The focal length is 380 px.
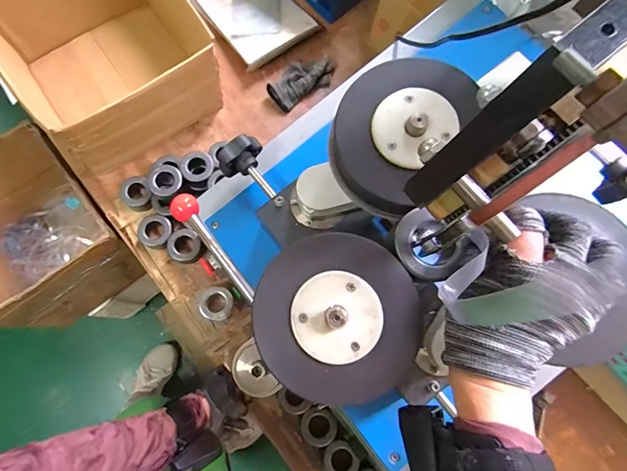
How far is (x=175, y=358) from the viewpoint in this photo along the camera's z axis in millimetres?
1213

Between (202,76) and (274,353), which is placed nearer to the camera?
(274,353)

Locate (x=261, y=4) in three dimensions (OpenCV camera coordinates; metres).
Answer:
(-0.121, -0.520, 0.839)

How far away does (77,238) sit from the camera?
0.89 meters

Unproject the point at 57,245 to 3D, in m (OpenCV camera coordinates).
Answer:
(-0.631, 0.024, 0.872)

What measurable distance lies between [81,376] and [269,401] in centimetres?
90.5

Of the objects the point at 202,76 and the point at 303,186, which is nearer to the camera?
the point at 303,186

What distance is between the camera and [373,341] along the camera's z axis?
0.29m

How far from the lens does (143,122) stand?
2.125 ft

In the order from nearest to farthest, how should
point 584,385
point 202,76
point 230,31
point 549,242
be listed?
1. point 549,242
2. point 202,76
3. point 584,385
4. point 230,31

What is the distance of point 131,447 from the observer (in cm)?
40.6

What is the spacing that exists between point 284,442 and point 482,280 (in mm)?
532

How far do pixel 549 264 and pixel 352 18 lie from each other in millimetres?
831

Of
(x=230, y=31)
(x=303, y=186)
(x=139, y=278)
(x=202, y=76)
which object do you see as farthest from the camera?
(x=139, y=278)

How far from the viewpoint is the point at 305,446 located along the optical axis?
0.66 metres

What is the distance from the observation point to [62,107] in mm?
835

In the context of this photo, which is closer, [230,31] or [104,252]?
[104,252]

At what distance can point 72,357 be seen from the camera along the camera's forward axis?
120.9cm

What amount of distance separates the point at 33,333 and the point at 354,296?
137.4 centimetres

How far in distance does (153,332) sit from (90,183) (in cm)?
70.1

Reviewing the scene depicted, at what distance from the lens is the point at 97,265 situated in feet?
2.47

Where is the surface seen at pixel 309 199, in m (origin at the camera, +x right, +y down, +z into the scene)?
(-0.006, -0.040, 0.424)

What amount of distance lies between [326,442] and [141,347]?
876 mm
